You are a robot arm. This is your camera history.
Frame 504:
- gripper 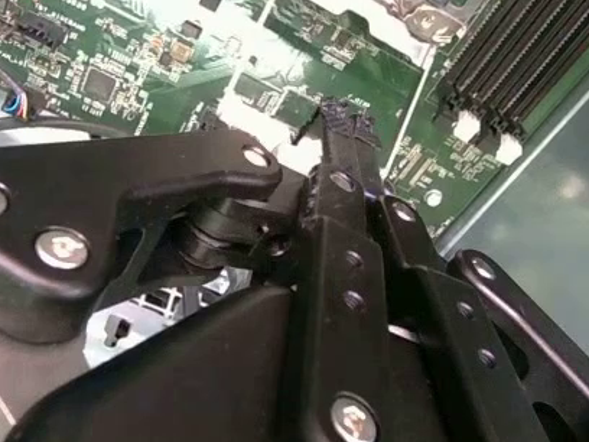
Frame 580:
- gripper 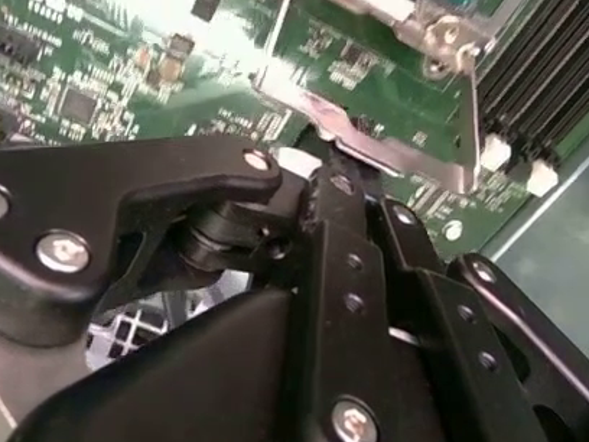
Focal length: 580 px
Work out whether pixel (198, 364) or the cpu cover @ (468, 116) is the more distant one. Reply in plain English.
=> Of pixel (198, 364) and the cpu cover @ (468, 116), the more distant from the viewpoint is the cpu cover @ (468, 116).
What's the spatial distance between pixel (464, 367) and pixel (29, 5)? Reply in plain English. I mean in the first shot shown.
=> Going straight from pixel (464, 367) to pixel (29, 5) covers 20.0 centimeters.
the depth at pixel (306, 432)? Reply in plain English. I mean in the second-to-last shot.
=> Along the camera's viewing axis, pixel (306, 432) is 6.1 centimeters out.
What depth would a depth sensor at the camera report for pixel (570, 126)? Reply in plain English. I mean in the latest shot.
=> The camera sees pixel (570, 126) at a depth of 19.5 centimeters.
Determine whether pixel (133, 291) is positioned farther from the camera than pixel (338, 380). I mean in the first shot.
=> Yes.
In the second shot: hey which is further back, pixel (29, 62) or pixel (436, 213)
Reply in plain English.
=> Seen from the camera, of pixel (29, 62) and pixel (436, 213) the further one is pixel (436, 213).
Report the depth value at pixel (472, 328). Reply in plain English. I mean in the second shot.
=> The depth of pixel (472, 328) is 9.1 centimeters.
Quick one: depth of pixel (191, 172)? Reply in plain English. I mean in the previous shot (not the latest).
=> The distance between the lens and pixel (191, 172) is 9.8 centimeters.
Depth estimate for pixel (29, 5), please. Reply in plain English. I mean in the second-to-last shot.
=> The z-distance from the camera to pixel (29, 5) is 20.5 centimeters.
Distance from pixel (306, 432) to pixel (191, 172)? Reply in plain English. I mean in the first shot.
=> The distance separating pixel (191, 172) and pixel (306, 432) is roughly 5.2 centimeters.
